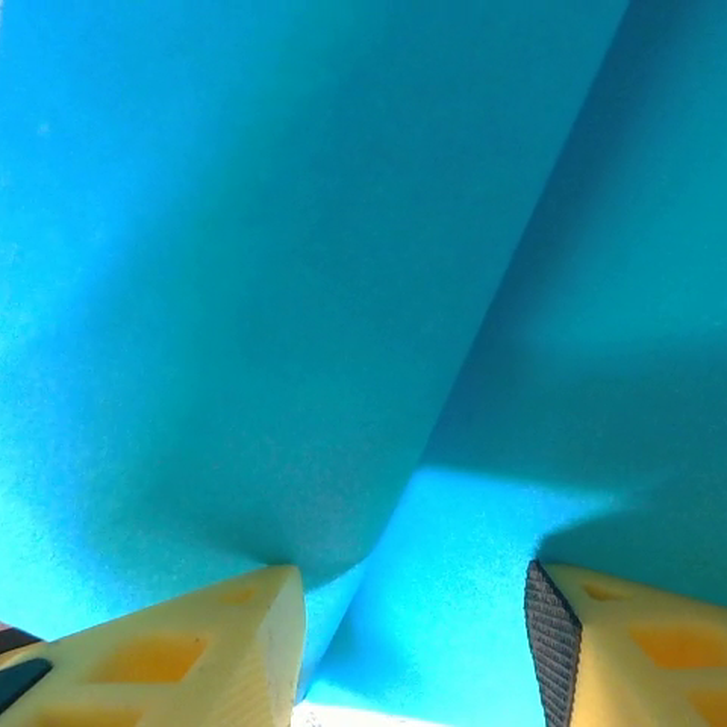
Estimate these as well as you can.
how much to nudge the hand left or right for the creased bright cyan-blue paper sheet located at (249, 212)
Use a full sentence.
The lateral move that lines the hand up with the creased bright cyan-blue paper sheet located at (249, 212) is 2.2 cm left.
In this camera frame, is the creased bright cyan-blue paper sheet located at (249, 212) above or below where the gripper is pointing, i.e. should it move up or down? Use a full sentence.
Going by the hand-eye camera, the hand must shift toward the creased bright cyan-blue paper sheet located at (249, 212) up.
